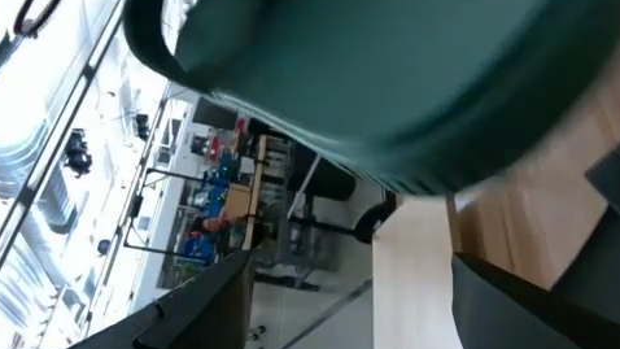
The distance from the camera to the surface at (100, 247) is 156.2 inches.
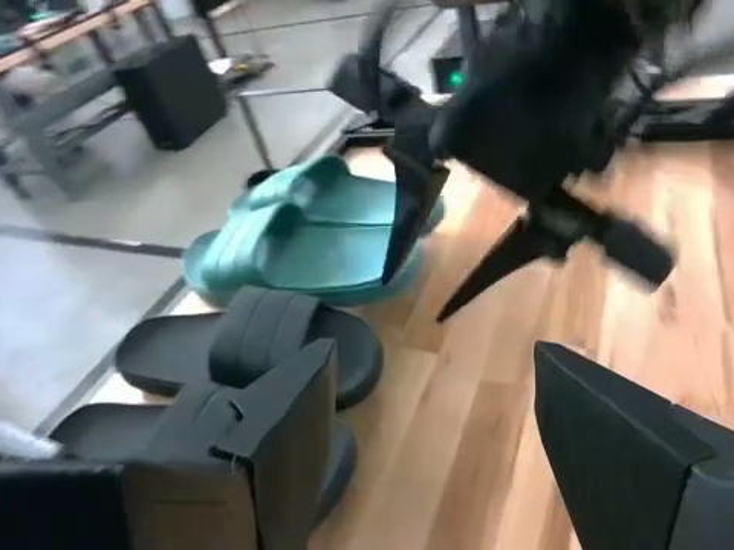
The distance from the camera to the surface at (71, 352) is 84.7 inches.
